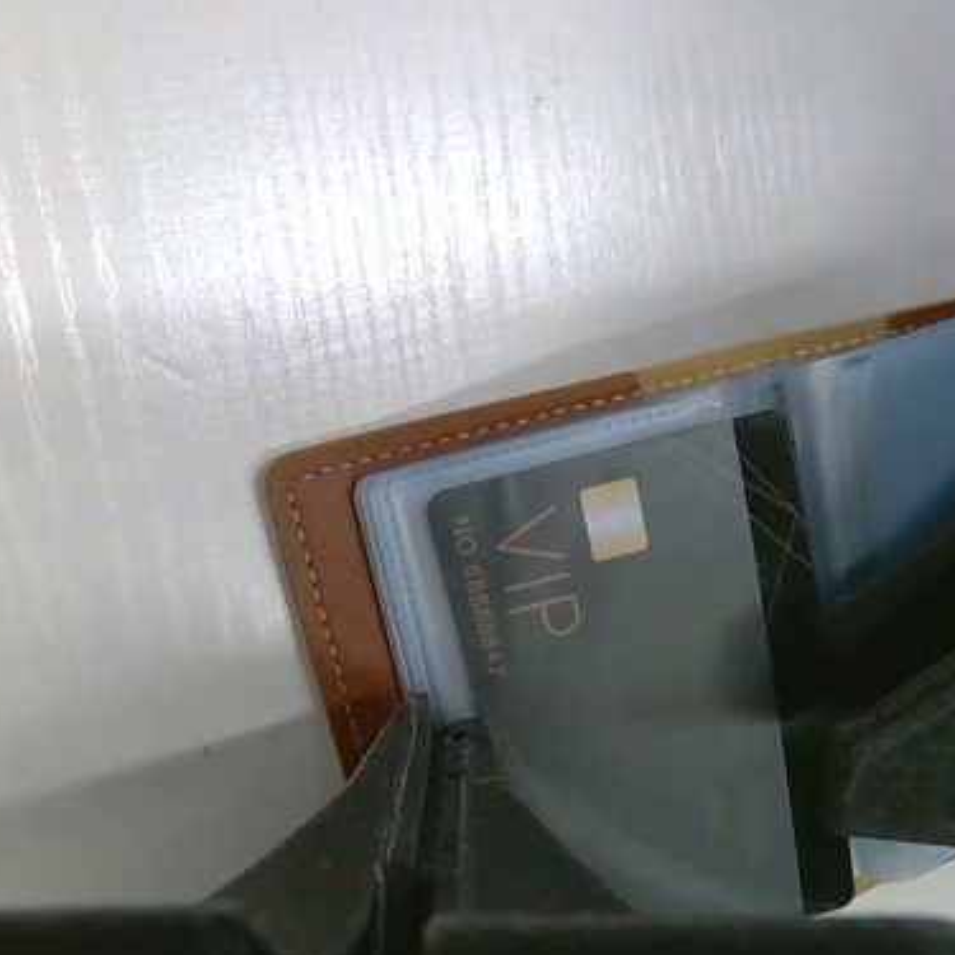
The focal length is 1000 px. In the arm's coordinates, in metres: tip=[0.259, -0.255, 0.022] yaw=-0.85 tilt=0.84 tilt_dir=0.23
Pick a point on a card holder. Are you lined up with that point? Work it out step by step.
Card holder: pixel (324, 592)
Where the gripper would land if lowered vertically: (426, 725)
Gap right in the image ≈ -0.017 m
Gap up in the image ≈ 0.023 m
Image right, in the arm's axes = (cos(yaw), sin(yaw)) = (cos(-0.85), sin(-0.85)) = (0.660, -0.751)
Image up, in the arm's axes = (-sin(yaw), cos(yaw)) = (0.751, 0.660)
Move = gap right × image right + gap up × image up = -0.017 × (0.660, -0.751) + 0.023 × (0.751, 0.660) = (0.006, 0.028) m
New position = tip + move = (0.259, -0.255) + (0.006, 0.028) = (0.265, -0.227) m
Length of the move = √(0.006² + 0.028²) = 0.029 m
Lined up (within 0.02 m)? 0.029 ≥ 0.02, so no
